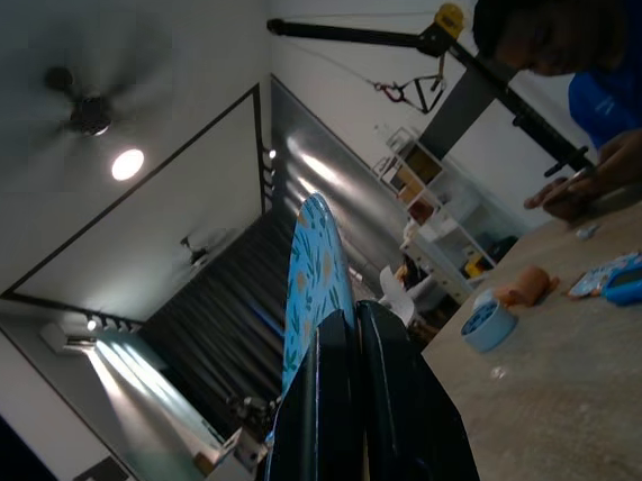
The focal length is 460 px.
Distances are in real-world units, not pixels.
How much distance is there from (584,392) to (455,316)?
580 millimetres

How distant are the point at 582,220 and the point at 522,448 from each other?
1.887 ft

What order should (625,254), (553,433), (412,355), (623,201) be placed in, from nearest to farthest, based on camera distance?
(412,355), (553,433), (625,254), (623,201)

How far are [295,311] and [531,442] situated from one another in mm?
266

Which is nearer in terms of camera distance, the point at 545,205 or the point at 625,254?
the point at 625,254

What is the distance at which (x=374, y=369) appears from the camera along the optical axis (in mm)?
78

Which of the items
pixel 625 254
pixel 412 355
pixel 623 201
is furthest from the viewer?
pixel 623 201

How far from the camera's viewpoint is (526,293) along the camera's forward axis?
2.105ft

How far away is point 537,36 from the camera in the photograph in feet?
2.56

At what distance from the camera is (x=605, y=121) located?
888 millimetres

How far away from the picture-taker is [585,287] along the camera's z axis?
541 millimetres

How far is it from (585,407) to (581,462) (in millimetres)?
58

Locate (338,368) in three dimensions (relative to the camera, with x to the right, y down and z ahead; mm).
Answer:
(3, 22, 80)

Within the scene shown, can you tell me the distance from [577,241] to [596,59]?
332mm

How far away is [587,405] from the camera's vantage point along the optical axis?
0.36 m

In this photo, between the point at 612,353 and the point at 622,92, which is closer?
the point at 612,353

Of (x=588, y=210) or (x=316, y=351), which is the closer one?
(x=316, y=351)

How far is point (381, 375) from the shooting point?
7.6cm

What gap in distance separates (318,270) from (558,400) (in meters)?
0.33

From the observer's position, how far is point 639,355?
0.37 metres

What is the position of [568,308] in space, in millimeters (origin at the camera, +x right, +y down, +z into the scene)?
(294, 81, 544)

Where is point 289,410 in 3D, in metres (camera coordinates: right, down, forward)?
(-0.005, 0.028, 0.074)

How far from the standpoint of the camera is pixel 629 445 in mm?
296
